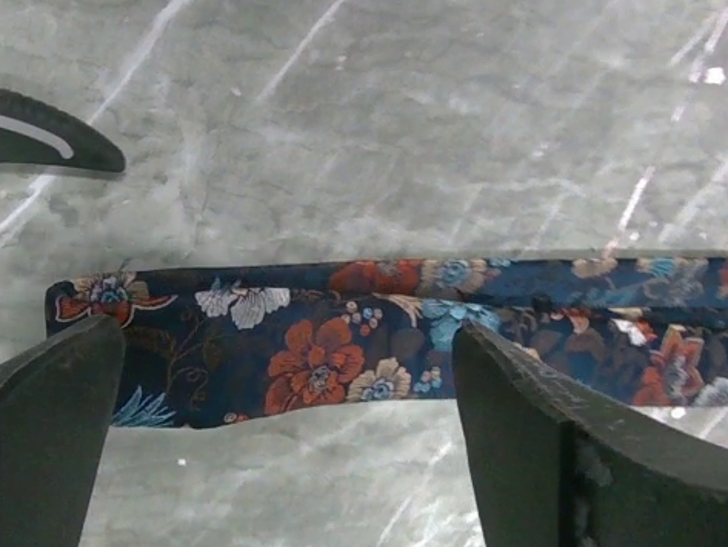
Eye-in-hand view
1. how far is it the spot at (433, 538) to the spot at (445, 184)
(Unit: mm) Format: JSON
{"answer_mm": 138}
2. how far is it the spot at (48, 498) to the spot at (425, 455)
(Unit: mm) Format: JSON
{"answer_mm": 152}
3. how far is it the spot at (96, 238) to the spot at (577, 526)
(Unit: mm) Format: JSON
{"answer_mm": 126}
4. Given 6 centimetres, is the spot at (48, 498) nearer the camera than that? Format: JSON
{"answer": false}
